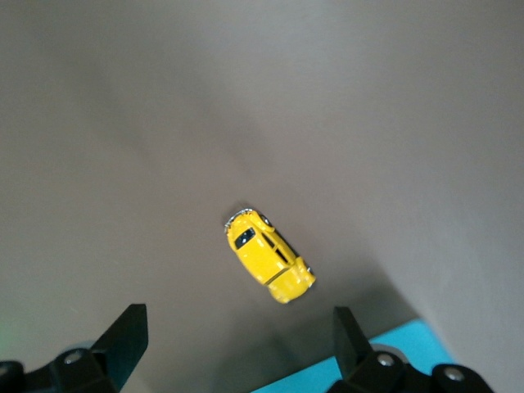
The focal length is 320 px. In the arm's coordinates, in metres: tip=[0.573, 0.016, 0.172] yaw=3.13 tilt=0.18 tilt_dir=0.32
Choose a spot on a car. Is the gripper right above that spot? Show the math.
Car: at (269, 256)
Where the gripper would land: (280, 224)
Gap right in the image ≈ -0.008 m
Gap up in the image ≈ -0.025 m
Image right, in the arm's axes = (cos(yaw), sin(yaw)) = (cos(3.13), sin(3.13)) = (-1.000, 0.012)
Image up, in the arm's axes = (-sin(yaw), cos(yaw)) = (-0.012, -1.000)
Move = gap right × image right + gap up × image up = -0.008 × (-1.000, 0.012) + (-0.025) × (-0.012, -1.000) = (0.008, 0.025) m
Target = tip + move = (0.573, 0.016) + (0.008, 0.025) = (0.581, 0.041) m
Length of the move = √(0.008² + 0.025²) = 0.026 m
Lined up (within 0.02 m)? 0.026 ≥ 0.02, so no
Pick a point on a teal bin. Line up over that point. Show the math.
Teal bin: at (422, 345)
Where the gripper would land: (280, 224)
Gap right in the image ≈ 0.148 m
Gap up in the image ≈ -0.123 m
Image right, in the arm's axes = (cos(yaw), sin(yaw)) = (cos(3.13), sin(3.13)) = (-1.000, 0.012)
Image up, in the arm's axes = (-sin(yaw), cos(yaw)) = (-0.012, -1.000)
Move = gap right × image right + gap up × image up = 0.148 × (-1.000, 0.012) + (-0.123) × (-0.012, -1.000) = (-0.147, 0.125) m
Target = tip + move = (0.573, 0.016) + (-0.147, 0.125) = (0.426, 0.141) m
Length of the move = √((-0.147)² + 0.125²) = 0.193 m
Already lined up (within 0.02 m)? 0.193 ≥ 0.02, so no
